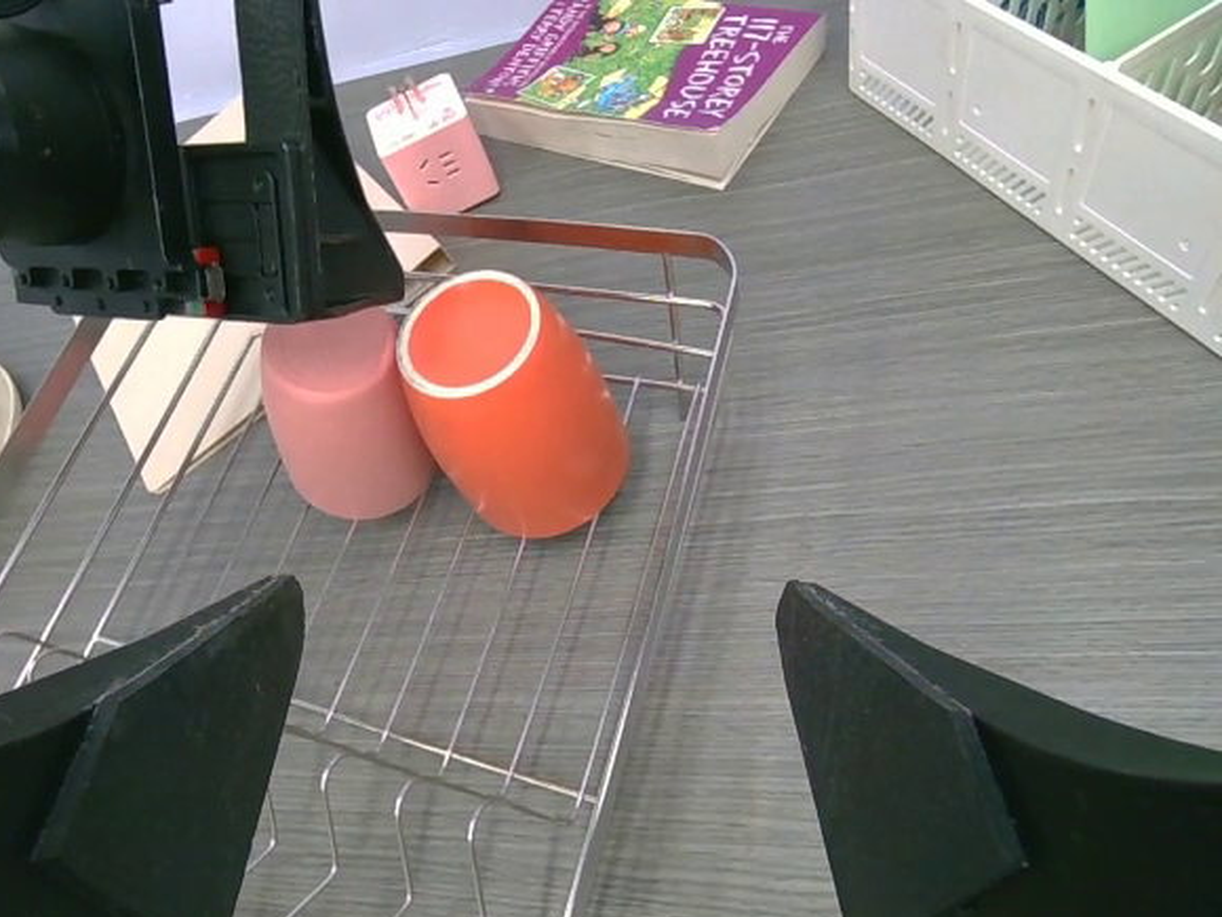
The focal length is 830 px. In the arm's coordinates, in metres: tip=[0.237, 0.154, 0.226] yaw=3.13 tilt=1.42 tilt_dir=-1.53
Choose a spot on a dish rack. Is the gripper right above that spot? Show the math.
Dish rack: pixel (479, 669)
Spot straight below the gripper: (721, 817)
Error right in the image ≈ -0.101 m
Error up in the image ≈ 0.068 m
Image right, in the arm's axes = (cos(yaw), sin(yaw)) = (cos(3.13), sin(3.13)) = (-1.000, 0.012)
Image up, in the arm's axes = (-sin(yaw), cos(yaw)) = (-0.012, -1.000)
Move = error right · image right + error up · image up = -0.101 · (-1.000, 0.012) + 0.068 · (-0.012, -1.000) = (0.100, -0.069) m
New position = tip + move = (0.237, 0.154) + (0.100, -0.069) = (0.337, 0.085) m
Length of the move = √(0.100² + (-0.069)²) = 0.121 m
Lined up (within 0.02 m)? 0.121 ≥ 0.02, so no
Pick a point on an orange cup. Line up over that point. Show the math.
Orange cup: pixel (517, 416)
Spot straight below the gripper: (721, 817)
Error right in the image ≈ -0.045 m
Error up in the image ≈ 0.124 m
Image right, in the arm's axes = (cos(yaw), sin(yaw)) = (cos(3.13), sin(3.13)) = (-1.000, 0.012)
Image up, in the arm's axes = (-sin(yaw), cos(yaw)) = (-0.012, -1.000)
Move = error right · image right + error up · image up = -0.045 · (-1.000, 0.012) + 0.124 · (-0.012, -1.000) = (0.044, -0.125) m
New position = tip + move = (0.237, 0.154) + (0.044, -0.125) = (0.281, 0.029) m
Length of the move = √(0.044² + (-0.125)²) = 0.133 m
Lined up before the move (within 0.02 m)? 0.133 ≥ 0.02, so no
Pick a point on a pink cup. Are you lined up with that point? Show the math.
Pink cup: pixel (359, 462)
Spot straight below the gripper: (721, 817)
Error right in the image ≈ -0.129 m
Error up in the image ≈ 0.138 m
Image right, in the arm's axes = (cos(yaw), sin(yaw)) = (cos(3.13), sin(3.13)) = (-1.000, 0.012)
Image up, in the arm's axes = (-sin(yaw), cos(yaw)) = (-0.012, -1.000)
Move = error right · image right + error up · image up = -0.129 · (-1.000, 0.012) + 0.138 · (-0.012, -1.000) = (0.127, -0.140) m
New position = tip + move = (0.237, 0.154) + (0.127, -0.140) = (0.364, 0.014) m
Length of the move = √(0.127² + (-0.140)²) = 0.189 m
Lined up (within 0.02 m)? 0.189 ≥ 0.02, so no
